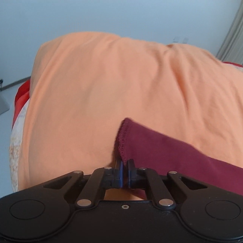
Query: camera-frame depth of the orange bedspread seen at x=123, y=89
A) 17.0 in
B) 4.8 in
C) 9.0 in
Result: C) 9.0 in
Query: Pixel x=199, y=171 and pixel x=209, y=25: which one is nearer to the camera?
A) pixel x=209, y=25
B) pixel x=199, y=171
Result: B) pixel x=199, y=171
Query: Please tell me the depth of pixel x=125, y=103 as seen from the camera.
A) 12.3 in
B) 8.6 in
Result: B) 8.6 in
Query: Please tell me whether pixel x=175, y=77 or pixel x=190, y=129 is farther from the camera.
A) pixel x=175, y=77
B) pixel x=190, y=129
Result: A) pixel x=175, y=77
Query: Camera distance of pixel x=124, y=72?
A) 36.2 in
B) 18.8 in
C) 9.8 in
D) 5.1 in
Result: C) 9.8 in
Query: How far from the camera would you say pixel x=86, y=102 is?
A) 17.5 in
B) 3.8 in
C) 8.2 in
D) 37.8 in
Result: C) 8.2 in
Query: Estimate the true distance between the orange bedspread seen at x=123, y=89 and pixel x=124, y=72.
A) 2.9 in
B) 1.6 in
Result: B) 1.6 in
